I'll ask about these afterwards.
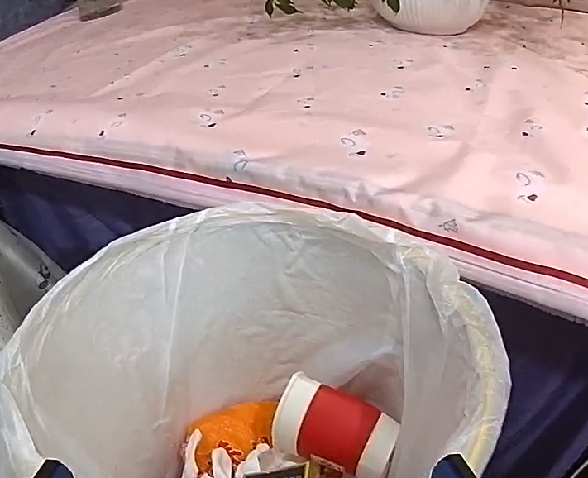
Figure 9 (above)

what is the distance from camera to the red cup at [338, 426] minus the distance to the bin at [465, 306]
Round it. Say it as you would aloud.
eight centimetres

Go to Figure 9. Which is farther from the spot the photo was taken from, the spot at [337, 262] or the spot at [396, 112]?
the spot at [396, 112]

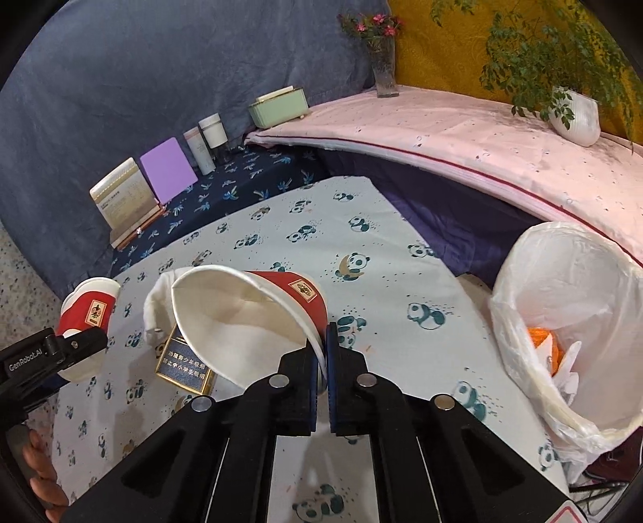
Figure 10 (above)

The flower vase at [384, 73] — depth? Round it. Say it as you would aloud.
seventy-six centimetres

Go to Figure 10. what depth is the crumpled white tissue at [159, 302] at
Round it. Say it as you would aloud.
twenty-two centimetres

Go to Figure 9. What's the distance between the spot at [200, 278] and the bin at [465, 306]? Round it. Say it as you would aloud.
eighteen centimetres

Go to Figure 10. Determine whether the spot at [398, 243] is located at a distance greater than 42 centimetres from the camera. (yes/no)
no

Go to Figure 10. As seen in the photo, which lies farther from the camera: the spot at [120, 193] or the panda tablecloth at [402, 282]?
the spot at [120, 193]

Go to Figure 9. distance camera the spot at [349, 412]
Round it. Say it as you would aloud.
thirty-four centimetres

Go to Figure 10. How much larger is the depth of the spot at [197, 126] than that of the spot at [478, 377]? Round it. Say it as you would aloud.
fifty-nine centimetres

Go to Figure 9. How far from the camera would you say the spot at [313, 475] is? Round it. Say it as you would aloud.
thirty-one centimetres

